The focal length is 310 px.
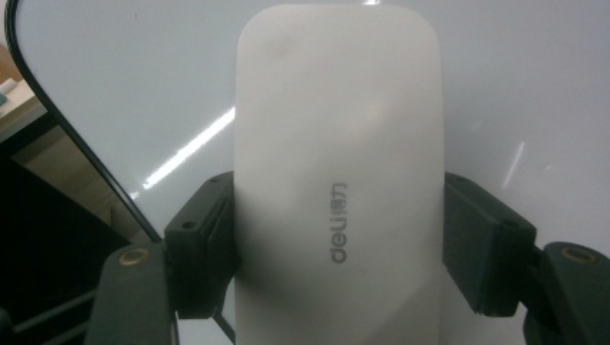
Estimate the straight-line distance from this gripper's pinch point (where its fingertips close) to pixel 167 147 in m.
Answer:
0.06

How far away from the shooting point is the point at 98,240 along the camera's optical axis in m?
1.12

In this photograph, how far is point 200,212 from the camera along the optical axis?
75 mm

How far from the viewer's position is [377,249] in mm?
89

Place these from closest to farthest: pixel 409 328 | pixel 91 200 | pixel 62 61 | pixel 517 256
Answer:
pixel 517 256, pixel 409 328, pixel 62 61, pixel 91 200

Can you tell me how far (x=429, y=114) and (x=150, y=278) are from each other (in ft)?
0.27

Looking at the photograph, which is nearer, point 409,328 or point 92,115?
point 409,328

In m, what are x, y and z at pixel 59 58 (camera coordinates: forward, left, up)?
(0.112, 0.089, 0.042)

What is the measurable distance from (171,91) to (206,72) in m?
0.01

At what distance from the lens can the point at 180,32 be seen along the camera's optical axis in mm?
116

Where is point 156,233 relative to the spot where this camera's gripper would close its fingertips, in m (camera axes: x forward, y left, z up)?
(0.002, 0.065, -0.015)

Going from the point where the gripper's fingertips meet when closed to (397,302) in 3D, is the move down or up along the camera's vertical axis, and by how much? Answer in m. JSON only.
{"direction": "down", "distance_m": 0.030}

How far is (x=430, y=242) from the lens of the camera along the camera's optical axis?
0.09 metres

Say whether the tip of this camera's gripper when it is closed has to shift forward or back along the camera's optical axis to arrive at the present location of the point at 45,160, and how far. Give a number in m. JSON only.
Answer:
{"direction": "forward", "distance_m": 1.052}

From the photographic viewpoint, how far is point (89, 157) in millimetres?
114

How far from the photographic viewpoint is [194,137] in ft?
0.38

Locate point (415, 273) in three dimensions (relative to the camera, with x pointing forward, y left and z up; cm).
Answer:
(8.9, -3.1, -2.9)

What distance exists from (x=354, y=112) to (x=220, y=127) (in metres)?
0.05

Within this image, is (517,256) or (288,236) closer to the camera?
(517,256)

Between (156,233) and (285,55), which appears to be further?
(156,233)

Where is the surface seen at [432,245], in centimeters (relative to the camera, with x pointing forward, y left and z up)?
(9.0, -3.7, -2.1)

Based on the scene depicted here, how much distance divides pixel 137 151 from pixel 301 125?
0.07 metres

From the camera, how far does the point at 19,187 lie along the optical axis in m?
0.90

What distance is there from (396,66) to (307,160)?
0.124 ft

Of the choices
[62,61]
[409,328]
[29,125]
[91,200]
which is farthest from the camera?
[91,200]

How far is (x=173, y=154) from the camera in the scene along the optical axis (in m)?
0.12
